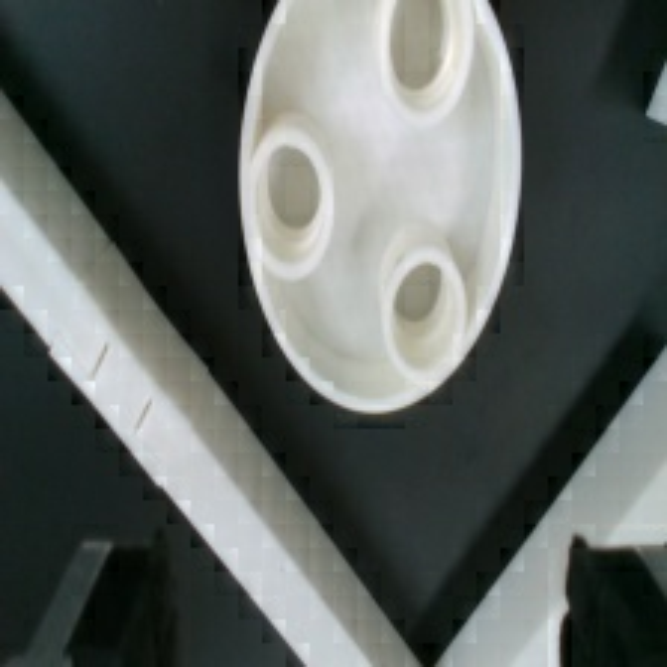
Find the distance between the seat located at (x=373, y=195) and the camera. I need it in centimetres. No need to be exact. 19 centimetres
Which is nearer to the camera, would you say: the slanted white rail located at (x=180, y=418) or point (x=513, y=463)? the slanted white rail located at (x=180, y=418)
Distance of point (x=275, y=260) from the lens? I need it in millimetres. 175 millimetres
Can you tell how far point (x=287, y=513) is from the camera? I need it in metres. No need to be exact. 0.22 metres
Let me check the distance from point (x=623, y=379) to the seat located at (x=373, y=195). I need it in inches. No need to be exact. 5 inches
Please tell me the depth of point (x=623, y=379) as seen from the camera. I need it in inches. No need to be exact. 9 inches
